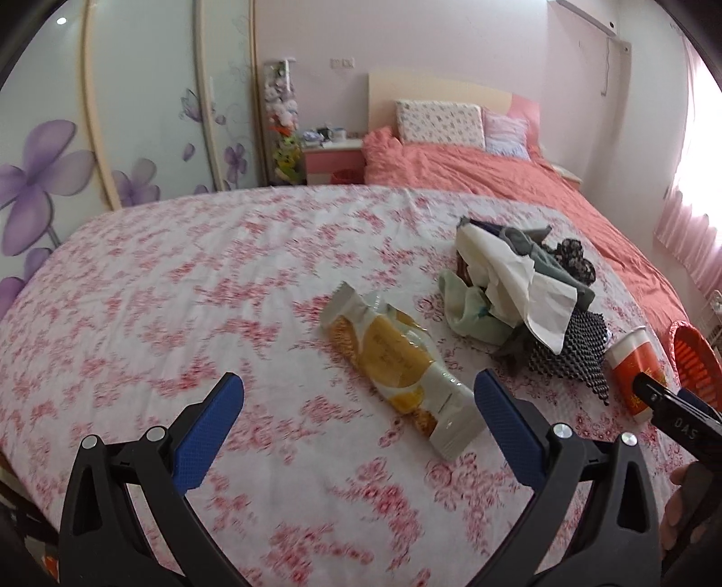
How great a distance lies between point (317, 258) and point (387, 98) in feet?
6.742

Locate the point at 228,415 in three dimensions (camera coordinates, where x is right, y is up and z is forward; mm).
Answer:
(-51, -46, 92)

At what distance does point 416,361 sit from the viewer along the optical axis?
164 mm

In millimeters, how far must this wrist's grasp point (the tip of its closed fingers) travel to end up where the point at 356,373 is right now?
71

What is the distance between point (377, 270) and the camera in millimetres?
286

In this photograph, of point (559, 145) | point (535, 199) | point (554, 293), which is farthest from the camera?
point (559, 145)

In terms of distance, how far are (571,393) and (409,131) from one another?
1988mm

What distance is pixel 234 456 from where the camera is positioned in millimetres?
145

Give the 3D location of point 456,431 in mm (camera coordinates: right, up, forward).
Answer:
(57, -80, 143)

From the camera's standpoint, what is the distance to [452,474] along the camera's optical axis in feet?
0.463

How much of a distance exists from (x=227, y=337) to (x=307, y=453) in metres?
0.121

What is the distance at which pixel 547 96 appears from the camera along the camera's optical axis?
1.612 meters

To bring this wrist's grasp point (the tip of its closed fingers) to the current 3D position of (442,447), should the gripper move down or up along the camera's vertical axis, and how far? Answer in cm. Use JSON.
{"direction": "down", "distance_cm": 5.8}

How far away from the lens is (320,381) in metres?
0.193

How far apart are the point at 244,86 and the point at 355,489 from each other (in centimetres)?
231.6

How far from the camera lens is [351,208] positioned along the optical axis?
39.1 centimetres

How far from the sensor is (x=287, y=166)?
201.8 cm

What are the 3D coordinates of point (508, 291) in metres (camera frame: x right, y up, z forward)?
(0.099, 0.003, 0.167)

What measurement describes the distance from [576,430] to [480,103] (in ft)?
7.863

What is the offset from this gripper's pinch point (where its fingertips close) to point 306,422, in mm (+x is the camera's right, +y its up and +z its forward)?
(-35, -50, 38)

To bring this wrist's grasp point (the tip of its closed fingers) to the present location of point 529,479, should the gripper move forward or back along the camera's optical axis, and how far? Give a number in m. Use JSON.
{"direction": "back", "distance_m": 0.072}

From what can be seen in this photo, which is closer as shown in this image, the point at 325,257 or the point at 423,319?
the point at 423,319

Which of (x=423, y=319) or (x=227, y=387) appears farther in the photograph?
(x=423, y=319)

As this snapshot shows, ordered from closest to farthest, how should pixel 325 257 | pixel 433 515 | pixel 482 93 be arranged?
pixel 433 515 < pixel 325 257 < pixel 482 93

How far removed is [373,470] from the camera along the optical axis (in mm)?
145

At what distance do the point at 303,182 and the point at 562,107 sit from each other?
256.4cm

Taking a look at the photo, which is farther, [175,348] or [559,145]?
[559,145]
